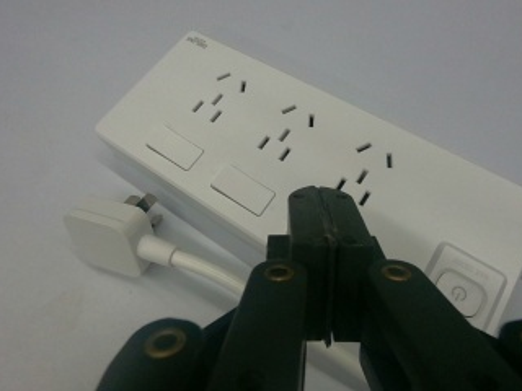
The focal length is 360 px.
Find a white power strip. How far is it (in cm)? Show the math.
Location: (237, 134)
Opposite edges: (127, 94), (518, 278)
Size in the image = sqrt((518 - 127)^2 + (278 - 94)^2) = 432 px
Physical size: about 21.2 cm
Distance = focal length * physical size / size in the image = 360 * 21.2 / 432 = 17.7 cm
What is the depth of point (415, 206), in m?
0.157
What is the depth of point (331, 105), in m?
0.184
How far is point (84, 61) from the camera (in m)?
0.246
